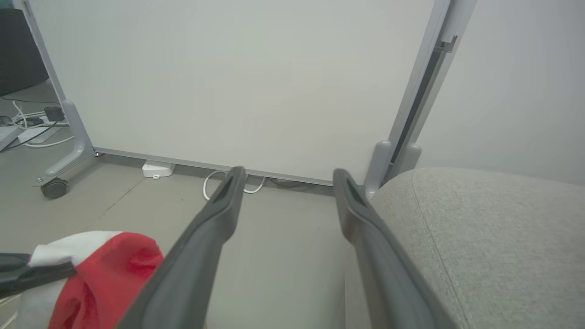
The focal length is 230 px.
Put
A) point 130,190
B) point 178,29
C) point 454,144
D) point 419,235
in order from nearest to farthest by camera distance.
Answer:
point 419,235 < point 178,29 < point 454,144 < point 130,190

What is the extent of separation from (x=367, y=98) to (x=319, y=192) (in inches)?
14.10

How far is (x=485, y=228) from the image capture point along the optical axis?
0.21 metres

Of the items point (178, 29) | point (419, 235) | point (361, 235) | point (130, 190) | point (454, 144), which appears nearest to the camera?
point (361, 235)

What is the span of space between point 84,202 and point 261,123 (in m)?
0.58

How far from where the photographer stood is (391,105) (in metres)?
0.55

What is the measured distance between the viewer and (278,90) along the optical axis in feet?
1.84

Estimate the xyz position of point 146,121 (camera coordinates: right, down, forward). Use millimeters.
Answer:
(-438, -123, 665)

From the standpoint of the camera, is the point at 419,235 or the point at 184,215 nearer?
the point at 419,235

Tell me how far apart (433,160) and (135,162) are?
1001 millimetres

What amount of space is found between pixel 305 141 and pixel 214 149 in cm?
28.2

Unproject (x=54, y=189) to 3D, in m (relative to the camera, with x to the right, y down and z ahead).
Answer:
(-0.711, 0.081, 0.636)

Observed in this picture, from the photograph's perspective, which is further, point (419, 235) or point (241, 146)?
point (241, 146)

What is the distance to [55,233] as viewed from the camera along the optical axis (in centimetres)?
54.9

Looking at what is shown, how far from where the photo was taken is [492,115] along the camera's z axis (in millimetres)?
520

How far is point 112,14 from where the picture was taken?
510 mm

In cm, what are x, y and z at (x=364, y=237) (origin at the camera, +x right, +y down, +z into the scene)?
(2.4, 2.4, 7.2)

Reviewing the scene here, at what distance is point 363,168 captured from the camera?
2.150 ft

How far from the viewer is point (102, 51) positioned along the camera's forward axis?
0.56 metres

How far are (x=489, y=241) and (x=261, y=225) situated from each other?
1.716ft

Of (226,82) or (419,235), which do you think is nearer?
(419,235)

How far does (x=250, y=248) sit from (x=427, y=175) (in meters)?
0.44

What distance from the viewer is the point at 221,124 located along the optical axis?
63.6cm
